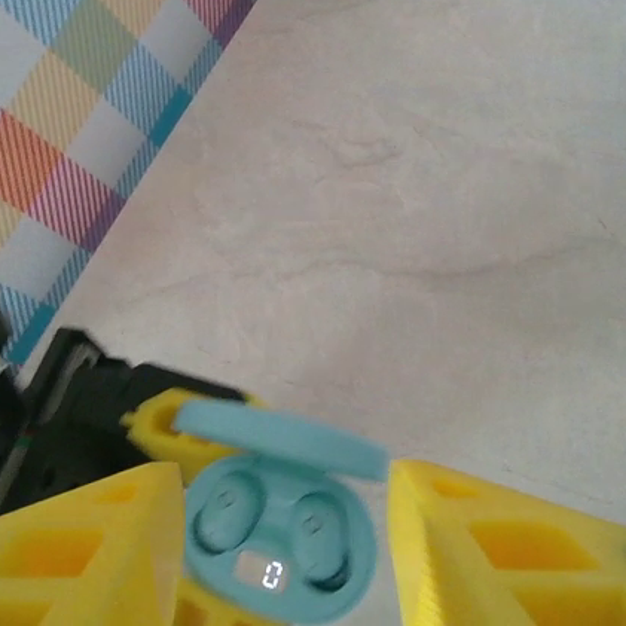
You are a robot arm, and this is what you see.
Given the wrist camera frame, should the end effector be moved up or down to point directly at the earbud at x=226, y=521? Format: JSON
Answer: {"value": "down"}
Looking at the gripper, is the earbud at x=226, y=521 off to its left or its right? Format: JSON
Answer: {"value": "left"}
How far away along the pointing direction is the earbud at x=226, y=521 from the gripper fingertips in centimetres? Roughly is fine. Format: JSON
Answer: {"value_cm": 5}
